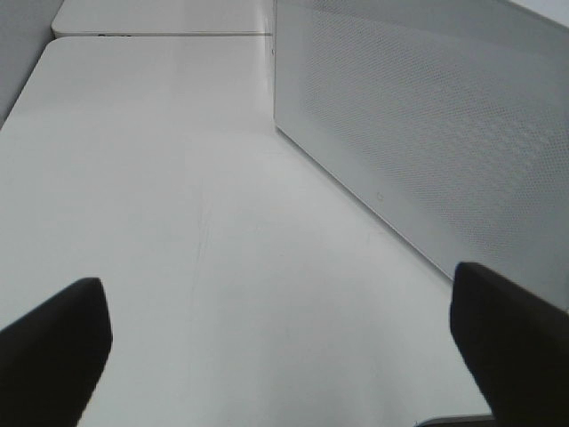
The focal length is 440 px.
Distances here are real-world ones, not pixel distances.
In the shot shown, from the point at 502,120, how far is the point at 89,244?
0.37 m

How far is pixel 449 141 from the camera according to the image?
0.33 m

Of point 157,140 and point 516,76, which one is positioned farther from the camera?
point 157,140

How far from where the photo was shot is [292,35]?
0.43 meters

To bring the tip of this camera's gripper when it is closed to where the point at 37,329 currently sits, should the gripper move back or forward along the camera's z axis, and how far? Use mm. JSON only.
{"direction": "back", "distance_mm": 31}

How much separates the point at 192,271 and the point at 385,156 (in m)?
0.21

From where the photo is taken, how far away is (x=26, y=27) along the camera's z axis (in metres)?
0.61

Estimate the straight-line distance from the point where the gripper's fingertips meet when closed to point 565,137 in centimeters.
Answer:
22.1

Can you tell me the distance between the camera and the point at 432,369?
0.36 metres

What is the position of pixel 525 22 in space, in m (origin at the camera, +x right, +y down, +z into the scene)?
(0.134, -0.095, 0.245)

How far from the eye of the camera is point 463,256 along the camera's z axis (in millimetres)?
373

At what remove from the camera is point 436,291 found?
1.316 feet

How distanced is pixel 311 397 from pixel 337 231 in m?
0.16

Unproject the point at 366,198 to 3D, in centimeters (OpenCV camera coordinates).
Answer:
(8.7, 0.5, 45.5)

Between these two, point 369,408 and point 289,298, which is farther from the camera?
point 289,298

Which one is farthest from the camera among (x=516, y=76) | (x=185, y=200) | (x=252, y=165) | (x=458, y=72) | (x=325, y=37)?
(x=252, y=165)

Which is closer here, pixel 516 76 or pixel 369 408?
pixel 516 76

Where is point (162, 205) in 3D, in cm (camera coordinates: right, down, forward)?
(-12.6, 1.2, 46.1)

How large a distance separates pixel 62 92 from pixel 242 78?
0.24 m

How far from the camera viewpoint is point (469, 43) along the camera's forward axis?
28.0 centimetres

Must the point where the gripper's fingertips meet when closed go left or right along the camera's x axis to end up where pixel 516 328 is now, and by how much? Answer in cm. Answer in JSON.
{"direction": "right", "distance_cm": 4.9}

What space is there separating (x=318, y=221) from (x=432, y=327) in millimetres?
144

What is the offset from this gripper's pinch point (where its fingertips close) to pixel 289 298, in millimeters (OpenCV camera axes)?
(6, 62, 273)

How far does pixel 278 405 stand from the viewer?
0.34m

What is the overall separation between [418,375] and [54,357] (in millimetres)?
321

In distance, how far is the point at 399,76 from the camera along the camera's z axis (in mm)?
340

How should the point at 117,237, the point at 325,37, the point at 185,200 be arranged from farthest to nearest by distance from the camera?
the point at 185,200 → the point at 117,237 → the point at 325,37
